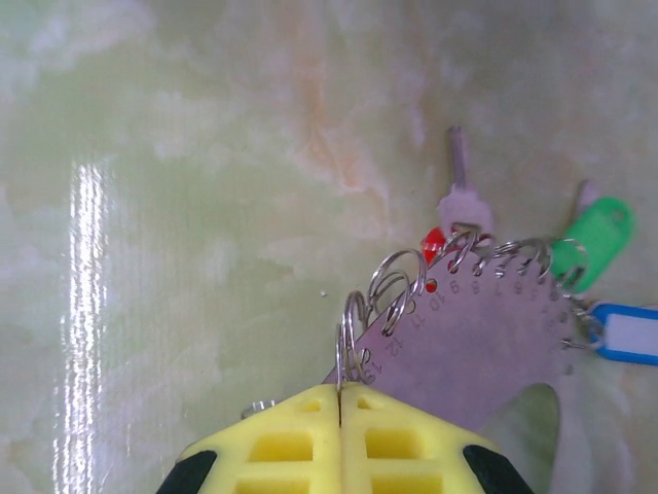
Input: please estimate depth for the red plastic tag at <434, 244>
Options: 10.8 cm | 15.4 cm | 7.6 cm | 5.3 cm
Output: 15.4 cm
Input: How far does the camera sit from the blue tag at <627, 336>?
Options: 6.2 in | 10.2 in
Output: 6.2 in
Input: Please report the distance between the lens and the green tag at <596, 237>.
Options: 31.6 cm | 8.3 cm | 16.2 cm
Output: 16.2 cm
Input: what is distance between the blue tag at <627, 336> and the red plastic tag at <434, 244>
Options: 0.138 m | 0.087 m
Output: 0.087 m
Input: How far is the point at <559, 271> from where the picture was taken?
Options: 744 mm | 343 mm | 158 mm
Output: 158 mm
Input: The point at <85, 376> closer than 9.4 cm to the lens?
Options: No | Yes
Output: No
